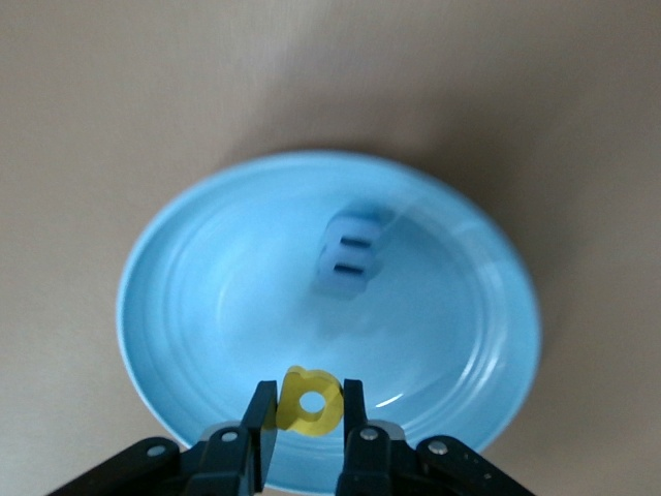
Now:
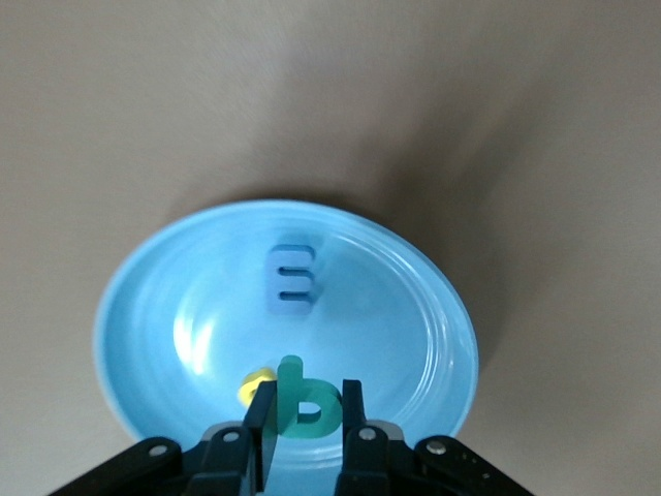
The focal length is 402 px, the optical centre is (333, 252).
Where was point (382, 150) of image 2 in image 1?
[479, 125]
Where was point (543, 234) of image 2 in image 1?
[623, 242]
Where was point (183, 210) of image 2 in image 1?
[245, 157]
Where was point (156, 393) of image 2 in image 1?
[175, 354]
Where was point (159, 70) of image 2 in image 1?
out of view
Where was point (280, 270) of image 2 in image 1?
[341, 239]
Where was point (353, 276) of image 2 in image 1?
[417, 258]
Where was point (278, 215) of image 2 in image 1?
[358, 177]
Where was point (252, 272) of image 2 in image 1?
[308, 237]
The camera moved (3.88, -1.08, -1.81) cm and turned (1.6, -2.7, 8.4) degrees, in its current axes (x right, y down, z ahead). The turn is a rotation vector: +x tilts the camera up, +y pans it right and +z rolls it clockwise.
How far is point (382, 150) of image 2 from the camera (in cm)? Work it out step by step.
Same point in image 1: (479, 125)
Lens distortion: small
Corrected for the turn = (479, 125) rotated by (-1.6, 2.7, -8.4) degrees = (480, 114)
Shift in x = 480 - 382 = 98 px
Pixels from centre = 480 - 333 = 147 px
Depth = (focal length · move right - pixels from centre · move ahead) / shift = (402 · 3.88 - 147 · (-1.81)) / 98 = (1559.76 - (-266.07)) / 98 = 1825.83 / 98 = 18.6 cm
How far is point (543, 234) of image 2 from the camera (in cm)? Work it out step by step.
Same point in image 1: (623, 242)
Lens distortion: small
Corrected for the turn = (623, 242) rotated by (-1.6, 2.7, -8.4) degrees = (648, 208)
Shift in x = 648 - 543 = 105 px
Pixels from centre = 648 - 333 = 315 px
Depth = (focal length · move right - pixels from centre · move ahead) / shift = (402 · 3.88 - 315 · (-1.81)) / 105 = (1559.76 - (-570.15)) / 105 = 2129.91 / 105 = 20.3 cm
